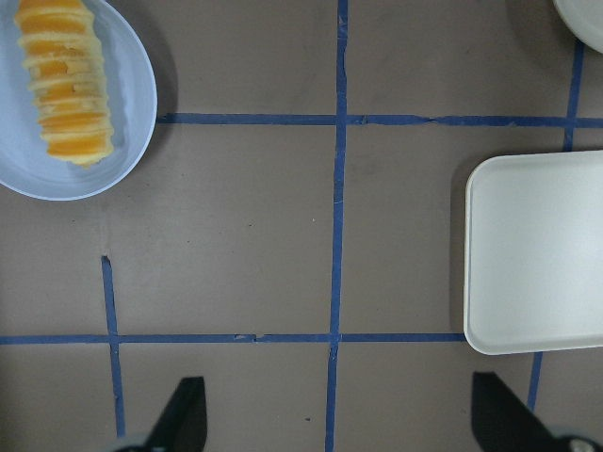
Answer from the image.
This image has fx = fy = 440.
The spot at (94,361) sits 491 millimetres from the camera.
The spot at (412,170) sits 456 millimetres from the camera.
In camera coordinates, the spot at (509,250) has a depth of 474 millimetres.
The picture puts the spot at (351,66) at a depth of 432 millimetres.
The spot at (590,20) lies at roughly 421 millimetres from the camera.
